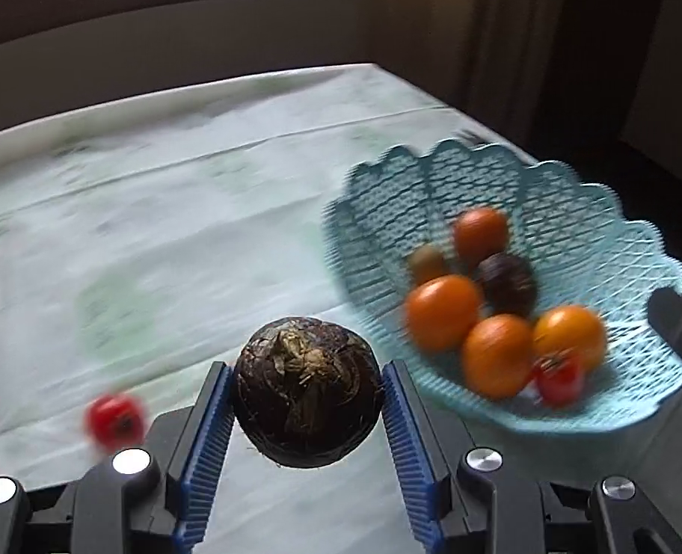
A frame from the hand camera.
Question: What's the depth of the dark rough fruit at [307, 392] in this frame (m)? Leave out the unit.
Answer: 0.103

Question: What's the camera depth reading for the loose tomato at [115, 419] (m)? Leave out the unit.
Answer: 0.166

Question: Hey, which is nearer the camera, the point at [19, 395] or the point at [458, 176]?
Answer: point at [19, 395]

Question: Roughly how far is the dark rough fruit at [307, 392] from the loose tomato at [115, 419] in the actual scene (m)? Leave out the unit.
Answer: 0.110

Question: I want to know how far the point at [419, 117] is from the camera. (in m) Leave out the unit.
Answer: 0.452

Question: How far back from the lens is the point at [76, 176] (m)? Leave out the unit.
Answer: 0.322

Question: Tell me which of the point at [636, 411] and the point at [553, 387] sits nearer to the lens.
Answer: point at [636, 411]

